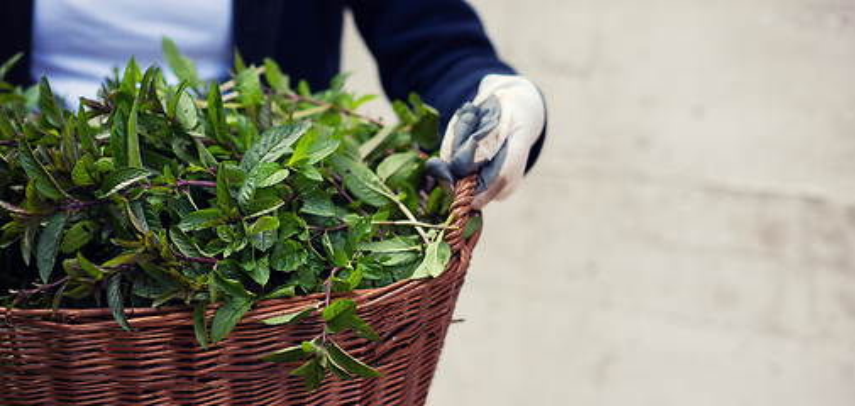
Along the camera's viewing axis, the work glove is 56.8 centimetres out.
